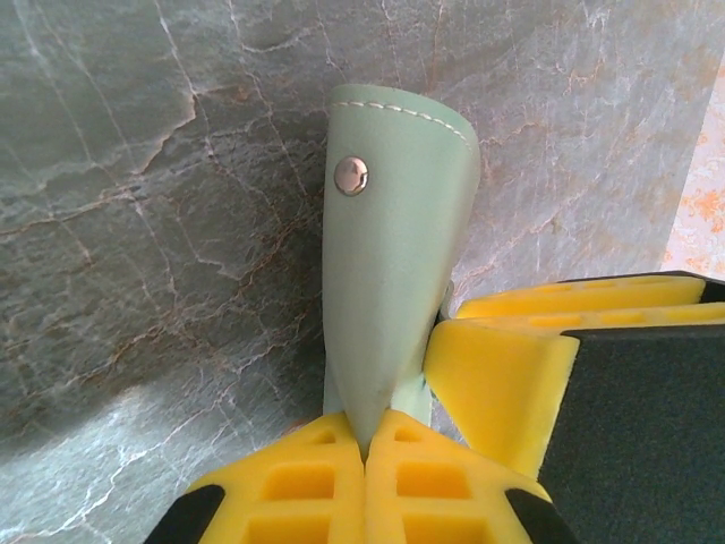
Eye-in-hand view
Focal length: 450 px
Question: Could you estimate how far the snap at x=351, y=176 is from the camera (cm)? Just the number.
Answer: 8.3

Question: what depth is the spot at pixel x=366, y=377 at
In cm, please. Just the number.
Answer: 9.0

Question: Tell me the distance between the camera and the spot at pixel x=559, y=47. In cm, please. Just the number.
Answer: 19.0

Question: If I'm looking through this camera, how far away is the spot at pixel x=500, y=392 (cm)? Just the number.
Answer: 8.7

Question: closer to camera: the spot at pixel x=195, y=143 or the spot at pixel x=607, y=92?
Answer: spot at pixel x=195, y=143

